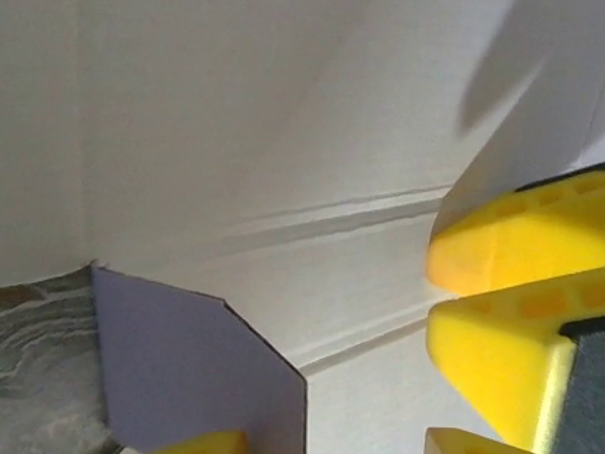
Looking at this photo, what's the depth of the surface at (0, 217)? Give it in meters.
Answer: 0.101
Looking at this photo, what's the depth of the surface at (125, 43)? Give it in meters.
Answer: 0.109
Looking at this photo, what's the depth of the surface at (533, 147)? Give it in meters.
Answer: 0.211
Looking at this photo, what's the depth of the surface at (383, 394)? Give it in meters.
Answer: 0.180
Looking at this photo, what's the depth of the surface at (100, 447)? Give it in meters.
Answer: 0.121
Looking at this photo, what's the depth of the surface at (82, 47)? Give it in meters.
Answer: 0.104
